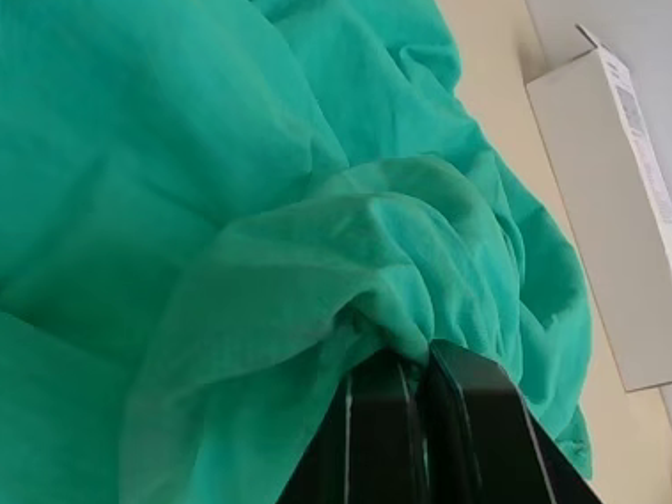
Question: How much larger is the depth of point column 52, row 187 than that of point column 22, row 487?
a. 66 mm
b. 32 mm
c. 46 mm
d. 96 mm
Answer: b.

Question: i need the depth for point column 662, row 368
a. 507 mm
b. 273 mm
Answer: a.

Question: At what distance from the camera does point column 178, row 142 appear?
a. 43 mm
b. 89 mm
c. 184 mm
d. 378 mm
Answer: c.

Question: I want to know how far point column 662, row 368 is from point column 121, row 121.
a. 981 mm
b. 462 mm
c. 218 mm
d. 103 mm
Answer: b.

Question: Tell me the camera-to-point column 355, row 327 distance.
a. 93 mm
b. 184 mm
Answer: a.

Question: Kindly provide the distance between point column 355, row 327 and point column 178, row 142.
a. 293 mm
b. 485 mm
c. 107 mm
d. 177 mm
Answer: c.

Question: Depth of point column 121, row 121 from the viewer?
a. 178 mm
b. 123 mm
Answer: a.

